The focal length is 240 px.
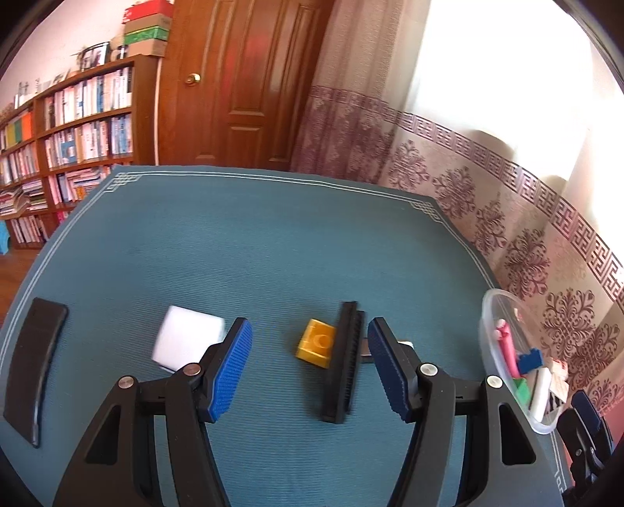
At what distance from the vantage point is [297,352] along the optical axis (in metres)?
0.189

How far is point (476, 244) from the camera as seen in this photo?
41.1cm

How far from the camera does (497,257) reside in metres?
0.354

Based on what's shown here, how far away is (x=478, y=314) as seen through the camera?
10.86 inches

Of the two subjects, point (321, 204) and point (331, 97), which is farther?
point (331, 97)

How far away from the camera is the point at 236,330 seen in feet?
0.326

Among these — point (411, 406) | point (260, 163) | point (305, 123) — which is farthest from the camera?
point (260, 163)

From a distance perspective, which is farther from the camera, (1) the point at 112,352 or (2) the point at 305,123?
(2) the point at 305,123

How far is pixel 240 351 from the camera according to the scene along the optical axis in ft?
0.314

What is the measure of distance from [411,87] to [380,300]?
601mm

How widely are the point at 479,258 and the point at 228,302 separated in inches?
17.56

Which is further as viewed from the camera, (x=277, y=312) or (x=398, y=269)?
(x=398, y=269)

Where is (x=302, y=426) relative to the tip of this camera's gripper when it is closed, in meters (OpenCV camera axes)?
(-0.004, 0.092, 0.023)

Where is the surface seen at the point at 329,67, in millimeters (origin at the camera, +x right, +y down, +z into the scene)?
(73, -660, 617)

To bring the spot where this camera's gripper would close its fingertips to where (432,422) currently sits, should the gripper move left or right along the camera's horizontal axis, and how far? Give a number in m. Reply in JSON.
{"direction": "right", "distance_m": 0.035}

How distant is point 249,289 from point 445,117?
0.574 meters

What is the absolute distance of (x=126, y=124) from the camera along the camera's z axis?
0.756m

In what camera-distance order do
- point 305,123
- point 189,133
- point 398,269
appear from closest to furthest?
point 398,269 < point 305,123 < point 189,133

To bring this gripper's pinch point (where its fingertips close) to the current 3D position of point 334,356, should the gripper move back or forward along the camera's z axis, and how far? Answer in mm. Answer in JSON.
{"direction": "forward", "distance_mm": 43}

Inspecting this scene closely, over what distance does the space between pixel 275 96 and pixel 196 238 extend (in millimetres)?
1092

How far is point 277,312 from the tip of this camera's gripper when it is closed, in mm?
104

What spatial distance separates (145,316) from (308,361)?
0.160 metres

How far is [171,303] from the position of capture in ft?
0.683

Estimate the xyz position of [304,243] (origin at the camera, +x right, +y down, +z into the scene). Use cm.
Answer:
(-0.6, -2.4, 31.5)

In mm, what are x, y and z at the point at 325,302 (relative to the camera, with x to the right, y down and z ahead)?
(18, 43, 249)

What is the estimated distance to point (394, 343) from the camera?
3.52 inches

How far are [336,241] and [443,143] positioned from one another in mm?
413
